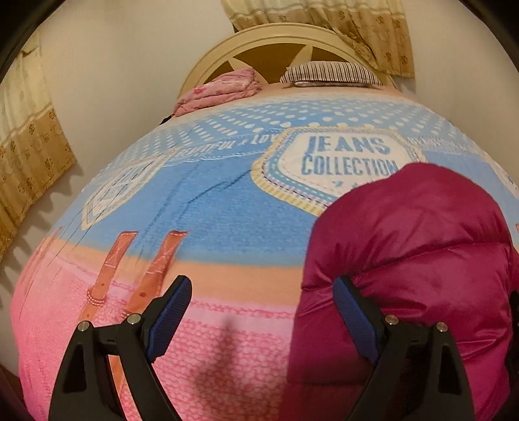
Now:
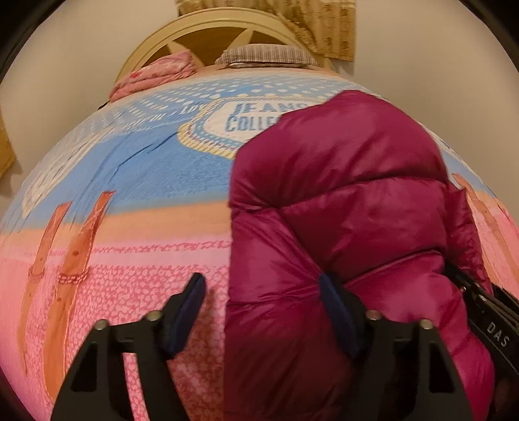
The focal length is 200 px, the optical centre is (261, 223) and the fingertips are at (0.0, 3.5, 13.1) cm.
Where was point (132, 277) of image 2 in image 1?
[204, 334]
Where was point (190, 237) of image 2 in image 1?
[265, 304]
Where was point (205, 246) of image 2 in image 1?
[281, 316]
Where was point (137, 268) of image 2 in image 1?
[209, 327]
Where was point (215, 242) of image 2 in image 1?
[291, 314]
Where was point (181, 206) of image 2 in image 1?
[257, 267]
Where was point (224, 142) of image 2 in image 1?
[301, 188]
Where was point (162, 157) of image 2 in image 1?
[236, 200]
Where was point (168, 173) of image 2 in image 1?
[243, 221]
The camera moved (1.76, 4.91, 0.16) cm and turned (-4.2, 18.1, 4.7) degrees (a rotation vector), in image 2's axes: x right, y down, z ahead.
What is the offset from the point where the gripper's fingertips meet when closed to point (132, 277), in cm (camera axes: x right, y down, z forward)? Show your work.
Same point in image 1: (204, 334)
Lens distortion: too large to triangulate
Depth by eye ≈ 13.6 cm
Right of the camera ≈ -10.6 cm
Down from the camera ≈ 4.4 cm
From the fingertips = (right, down, depth) − fingertips = (-10.6, 4.4, 13.6) − (0.0, 3.5, 13.1) = (-10.6, 0.9, 0.5) cm
Between the fingers? no
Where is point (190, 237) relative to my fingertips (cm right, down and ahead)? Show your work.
Same point in image 1: (265, 304)
Lens distortion: too large to triangulate
Depth by eye ≈ 16.3 cm
Right of the camera ≈ -6.0 cm
Down from the camera ≈ 1.2 cm
From the fingertips = (right, down, depth) − fingertips = (-6.0, 1.2, 16.3) − (0.0, 3.5, 13.1) = (-6.0, -2.3, 3.2) cm
Between the fingers? no
